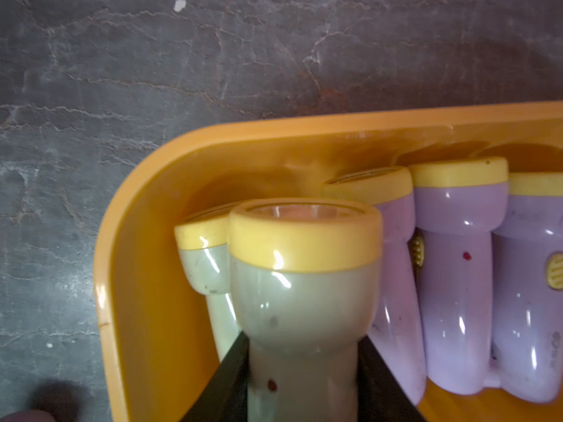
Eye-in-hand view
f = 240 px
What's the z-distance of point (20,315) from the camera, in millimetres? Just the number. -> 153
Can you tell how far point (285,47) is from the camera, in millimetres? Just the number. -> 139
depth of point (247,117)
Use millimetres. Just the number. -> 142
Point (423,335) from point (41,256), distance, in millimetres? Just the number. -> 219
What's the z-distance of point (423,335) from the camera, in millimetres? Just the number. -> 121
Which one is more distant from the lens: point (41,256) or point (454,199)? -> point (41,256)
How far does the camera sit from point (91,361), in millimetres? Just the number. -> 157
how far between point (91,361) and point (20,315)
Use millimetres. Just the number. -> 47
